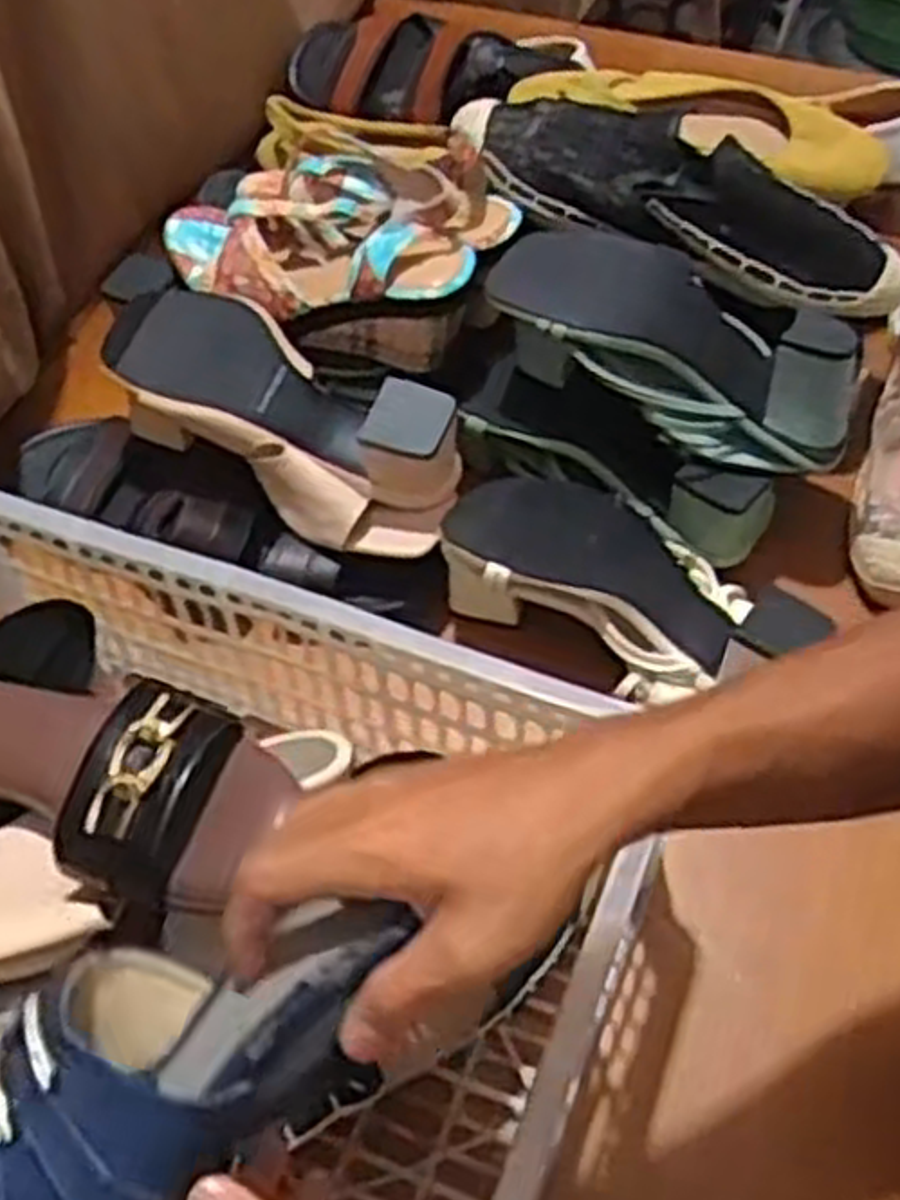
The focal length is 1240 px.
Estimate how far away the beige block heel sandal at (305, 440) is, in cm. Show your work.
Opposite edges: (103, 344), (453, 504)
Actual size ≈ 23.6 cm
Size in the image = √((453 - 103)² + (504 - 344)²) = 385 px
Depth = focal length × actual size / size in the image = 1240 × 23.6 / 385 = 76.0 cm
